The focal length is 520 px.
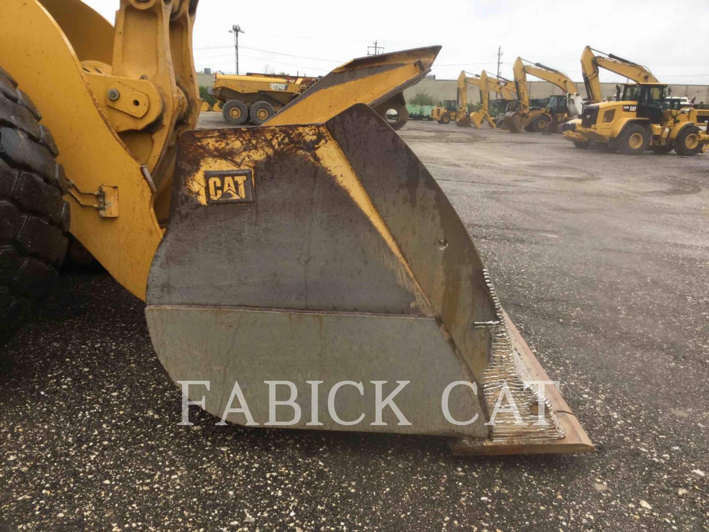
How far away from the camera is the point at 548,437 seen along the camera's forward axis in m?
1.68

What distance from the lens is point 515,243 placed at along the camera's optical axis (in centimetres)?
492

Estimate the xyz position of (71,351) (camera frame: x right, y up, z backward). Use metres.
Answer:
(-1.25, -0.38, -2.29)

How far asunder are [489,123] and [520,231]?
1052 inches

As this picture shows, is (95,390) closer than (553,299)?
Yes

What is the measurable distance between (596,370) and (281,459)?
160 centimetres

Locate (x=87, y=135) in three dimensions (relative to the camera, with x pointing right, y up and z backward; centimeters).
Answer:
(-96, 47, -187)

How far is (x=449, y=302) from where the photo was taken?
1598 mm

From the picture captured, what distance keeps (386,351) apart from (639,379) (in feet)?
4.87

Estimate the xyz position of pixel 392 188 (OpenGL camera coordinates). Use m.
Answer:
(0.12, 0.24, -1.57)

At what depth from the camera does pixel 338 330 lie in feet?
5.32

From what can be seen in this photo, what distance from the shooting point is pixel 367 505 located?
153 centimetres

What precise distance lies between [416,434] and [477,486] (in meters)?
0.24

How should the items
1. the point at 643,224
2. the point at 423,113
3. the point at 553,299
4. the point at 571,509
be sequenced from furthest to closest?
the point at 423,113 → the point at 643,224 → the point at 553,299 → the point at 571,509

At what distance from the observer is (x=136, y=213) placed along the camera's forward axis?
75.0 inches

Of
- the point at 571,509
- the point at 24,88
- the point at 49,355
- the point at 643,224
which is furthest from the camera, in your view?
the point at 643,224

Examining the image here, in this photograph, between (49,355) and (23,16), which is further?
(49,355)

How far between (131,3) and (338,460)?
1829 millimetres

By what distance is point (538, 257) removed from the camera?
445 centimetres

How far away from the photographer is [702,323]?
10.2ft

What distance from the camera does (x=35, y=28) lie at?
71.4 inches

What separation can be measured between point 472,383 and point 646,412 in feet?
3.25

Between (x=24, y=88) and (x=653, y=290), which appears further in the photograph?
(x=653, y=290)
